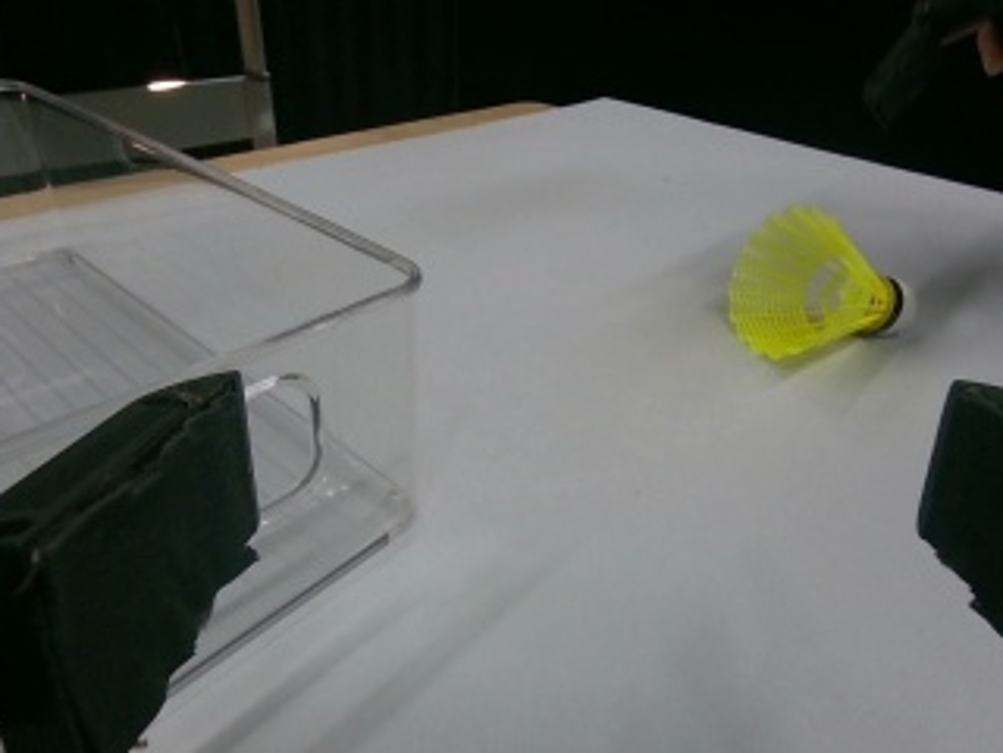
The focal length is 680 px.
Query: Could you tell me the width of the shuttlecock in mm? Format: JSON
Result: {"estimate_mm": 62}
